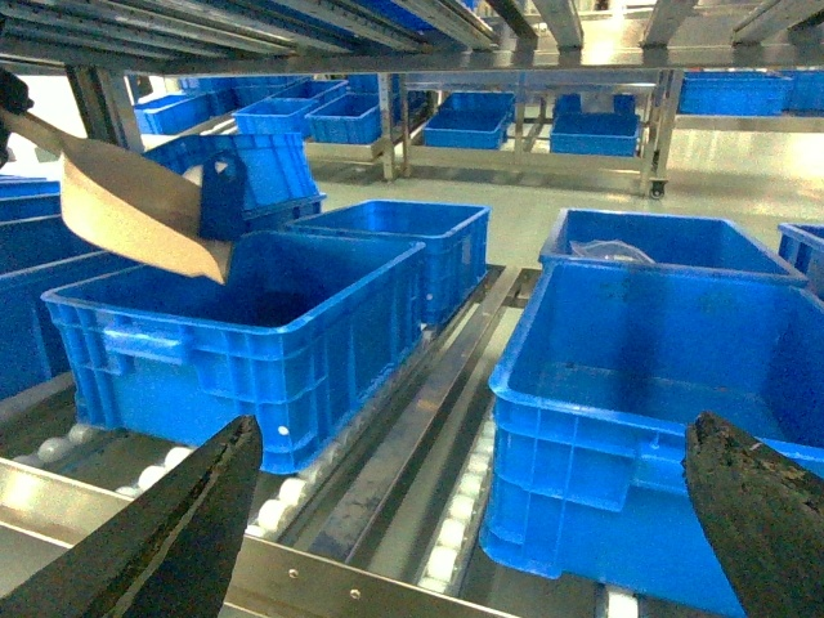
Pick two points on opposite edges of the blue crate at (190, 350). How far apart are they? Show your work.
Physical size ≈ 44.4 cm
Edge pixels: (68, 349), (407, 354)
Size in the image = √((407 − 68)² + (354 − 349)²) = 339 px
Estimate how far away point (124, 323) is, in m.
0.531
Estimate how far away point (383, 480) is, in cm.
50.9
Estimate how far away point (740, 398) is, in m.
0.724
